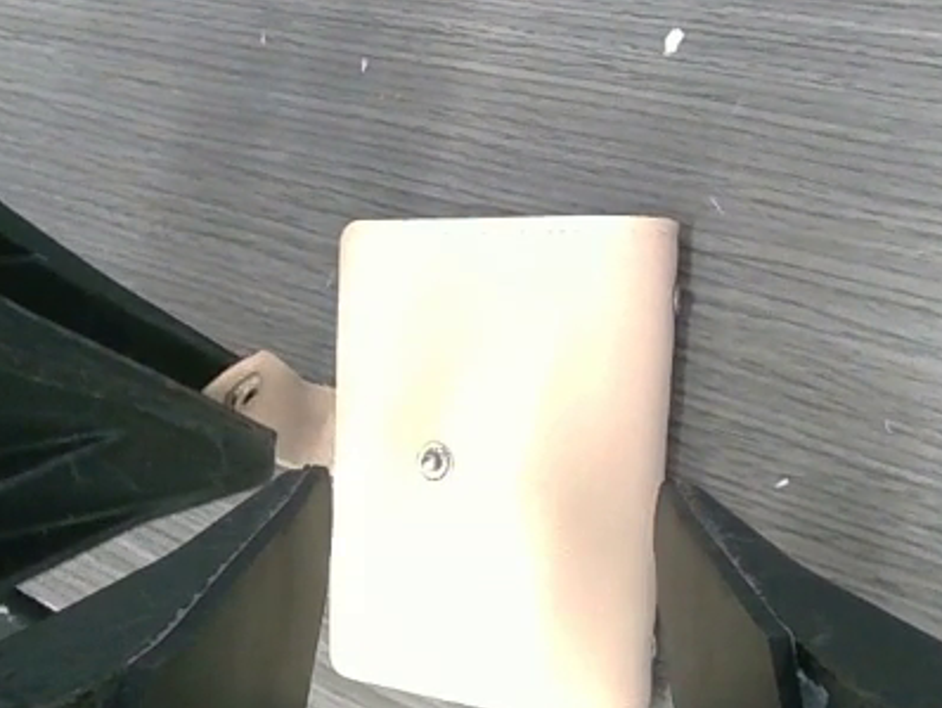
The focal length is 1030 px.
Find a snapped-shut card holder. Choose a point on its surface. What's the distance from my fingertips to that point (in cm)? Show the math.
Where the fingertips would meet: at (481, 506), depth: about 14.9 cm
Snapped-shut card holder: at (500, 313), depth: about 21.7 cm
Ahead = object depth - fingertip depth = 21.7 - 14.9 = 6.8 cm
Right of the fingertips: about 0.3 cm
Down from the fingertips: about -3.3 cm
Distance = sqrt(ahead^2 + right^2 + down^2) = sqrt(6.8^2 + 0.3^2 + (-3.3)^2) = 7.6 cm
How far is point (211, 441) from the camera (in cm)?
20.8
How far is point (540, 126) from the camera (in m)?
0.234
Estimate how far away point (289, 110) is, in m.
0.266
